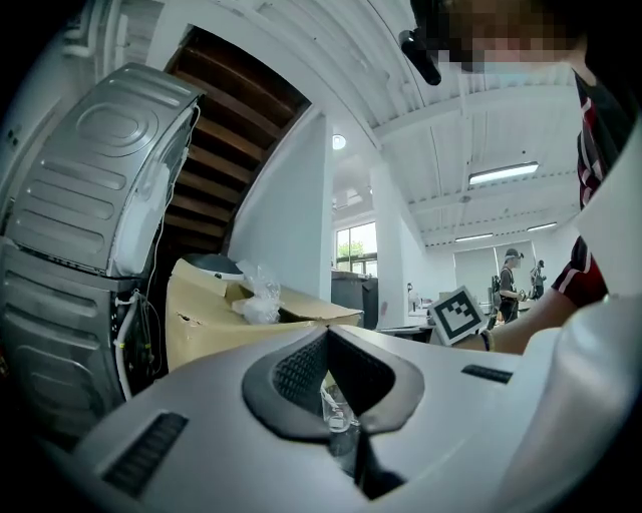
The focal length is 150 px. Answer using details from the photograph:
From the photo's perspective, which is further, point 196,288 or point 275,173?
point 275,173

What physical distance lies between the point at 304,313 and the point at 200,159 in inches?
66.17

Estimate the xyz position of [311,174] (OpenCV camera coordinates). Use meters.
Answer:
(-0.087, -0.578, 1.024)

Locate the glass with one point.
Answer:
(338, 421)

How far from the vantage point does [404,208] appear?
2.692 meters

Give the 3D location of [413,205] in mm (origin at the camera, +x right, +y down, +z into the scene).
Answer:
(1999, -1073, 2982)

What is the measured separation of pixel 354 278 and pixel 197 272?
106.9 cm

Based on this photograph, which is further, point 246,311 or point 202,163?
point 202,163

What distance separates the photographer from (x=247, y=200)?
6.258 feet

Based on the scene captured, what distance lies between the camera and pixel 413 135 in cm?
143.8

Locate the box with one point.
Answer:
(216,311)

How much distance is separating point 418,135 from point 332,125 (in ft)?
3.845

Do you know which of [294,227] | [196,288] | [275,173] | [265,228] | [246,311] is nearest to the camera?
[246,311]

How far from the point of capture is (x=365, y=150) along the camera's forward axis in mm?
1504

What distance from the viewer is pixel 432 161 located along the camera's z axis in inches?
70.21

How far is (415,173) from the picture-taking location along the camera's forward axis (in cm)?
211.3

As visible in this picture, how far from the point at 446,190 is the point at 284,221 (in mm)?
3184

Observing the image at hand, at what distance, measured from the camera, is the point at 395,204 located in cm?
151.3

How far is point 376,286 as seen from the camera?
1.665 meters
